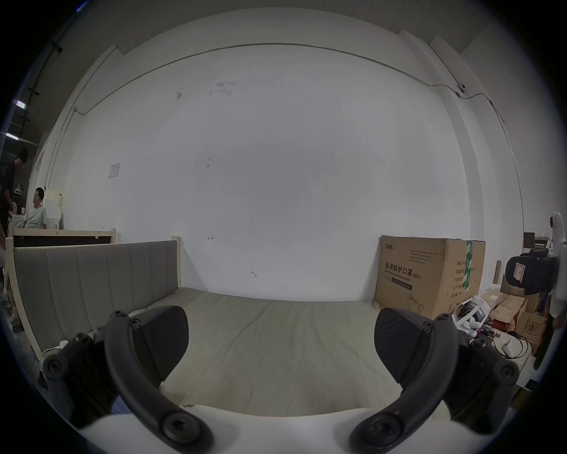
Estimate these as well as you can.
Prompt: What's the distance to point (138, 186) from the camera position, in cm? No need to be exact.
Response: 113 centimeters

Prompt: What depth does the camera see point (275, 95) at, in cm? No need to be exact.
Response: 117 centimeters

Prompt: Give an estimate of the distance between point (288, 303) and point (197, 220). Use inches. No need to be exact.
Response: 35 inches

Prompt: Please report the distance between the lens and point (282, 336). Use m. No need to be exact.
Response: 0.66 meters

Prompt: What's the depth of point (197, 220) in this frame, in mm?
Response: 1142 millimeters

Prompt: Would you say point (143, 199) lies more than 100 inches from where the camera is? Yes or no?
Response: no

